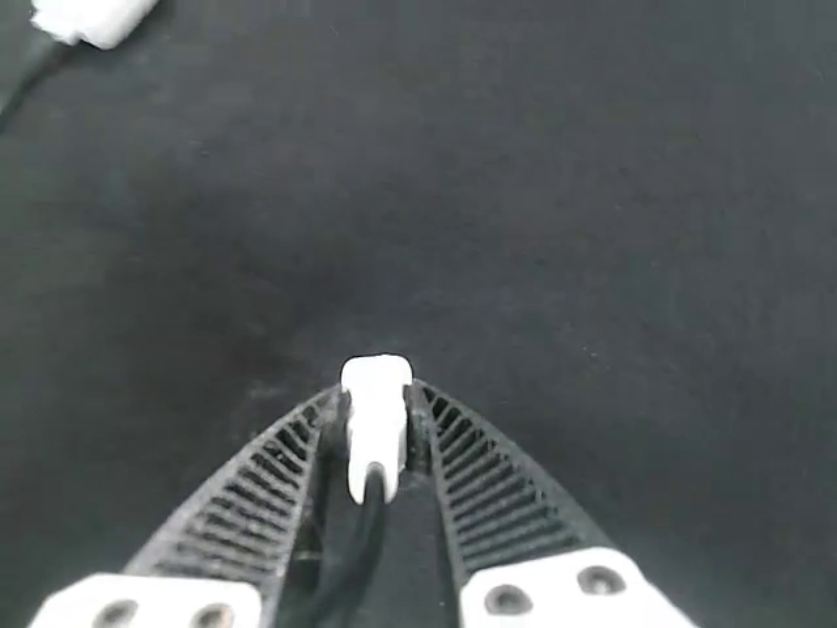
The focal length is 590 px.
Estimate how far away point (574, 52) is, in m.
0.260
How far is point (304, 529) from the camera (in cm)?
8.8
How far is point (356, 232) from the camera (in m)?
0.223
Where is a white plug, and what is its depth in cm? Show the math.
Location: (373, 380)
Edges: (346, 430), (405, 427)
Size in pixels = sqrt((405 - 346)^2 + (430 - 427)^2) = 59 px
True size: about 1.2 cm
Distance = focal length * true size / size in pixels = 590 * 1.2 / 59 = 12.0 cm
